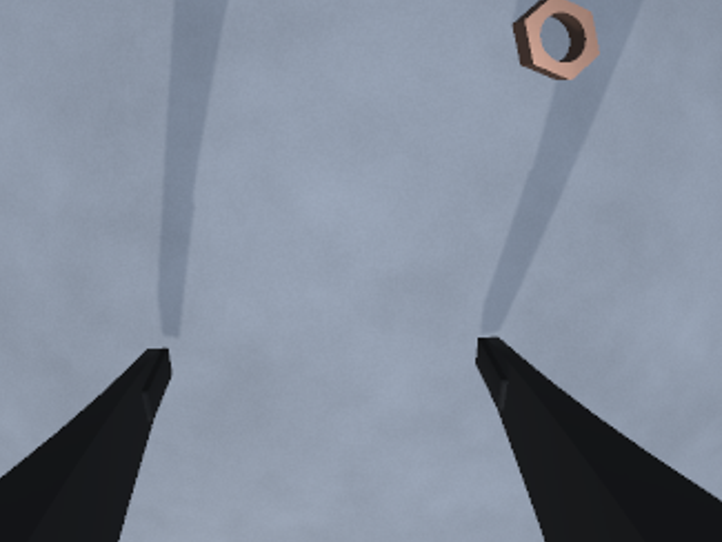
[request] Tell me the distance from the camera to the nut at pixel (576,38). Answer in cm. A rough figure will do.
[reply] 13 centimeters.
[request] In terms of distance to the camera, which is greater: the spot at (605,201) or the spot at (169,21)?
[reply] The spot at (605,201).
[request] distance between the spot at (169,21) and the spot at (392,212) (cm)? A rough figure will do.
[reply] 8 centimeters.
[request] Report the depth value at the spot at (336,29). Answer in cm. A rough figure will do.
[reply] 13 centimeters.
